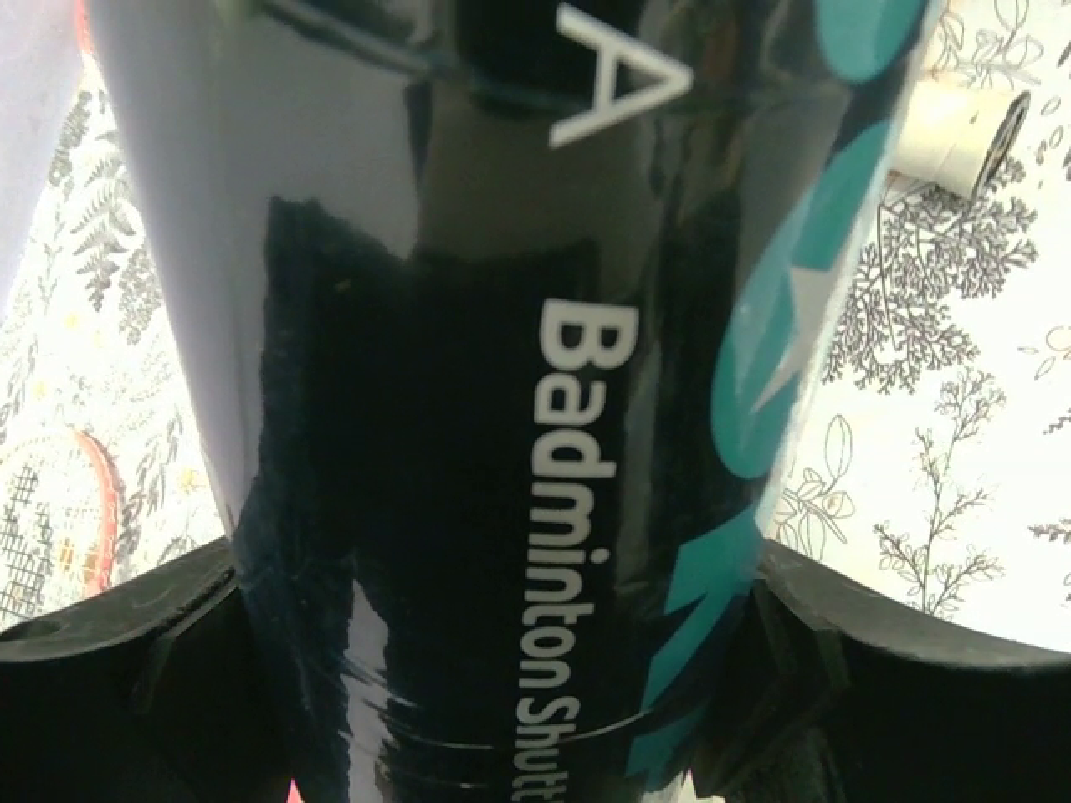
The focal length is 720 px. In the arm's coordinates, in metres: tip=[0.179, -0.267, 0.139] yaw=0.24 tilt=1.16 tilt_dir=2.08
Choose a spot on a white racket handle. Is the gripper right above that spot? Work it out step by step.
White racket handle: at (963, 121)
Spot straight below the gripper: (696, 527)
Offset right in the picture ≈ 0.095 m
Offset up in the picture ≈ 0.112 m
Picture right, in the arm's axes = (cos(yaw), sin(yaw)) = (cos(0.24), sin(0.24)) = (0.971, 0.238)
Picture up, in the arm's axes = (-sin(yaw), cos(yaw)) = (-0.238, 0.971)
Move = offset right × picture right + offset up × picture up = 0.095 × (0.971, 0.238) + 0.112 × (-0.238, 0.971) = (0.066, 0.131) m
Goal = tip + move = (0.179, -0.267) + (0.066, 0.131) = (0.245, -0.136) m
Distance to move = √(0.066² + 0.131²) = 0.147 m
Lined up (within 0.02 m)? 0.147 ≥ 0.02, so no
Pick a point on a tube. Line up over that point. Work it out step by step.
Tube: at (499, 204)
Spot straight below the gripper: (696, 527)
Offset right in the picture ≈ 0.057 m, after correcting for the viewing angle (in raw pixels, the point is left of the landing spot)
Offset up in the picture ≈ 0.010 m
Picture right, in the arm's axes = (cos(yaw), sin(yaw)) = (cos(0.24), sin(0.24)) = (0.971, 0.238)
Picture up, in the arm's axes = (-sin(yaw), cos(yaw)) = (-0.238, 0.971)
Move = offset right × picture right + offset up × picture up = 0.057 × (0.971, 0.238) + 0.010 × (-0.238, 0.971) = (0.053, 0.023) m
Goal = tip + move = (0.179, -0.267) + (0.053, 0.023) = (0.232, -0.244) m
Distance to move = √(0.053² + 0.023²) = 0.058 m
Lined up before moving (within 0.02 m)? 0.058 ≥ 0.02, so no
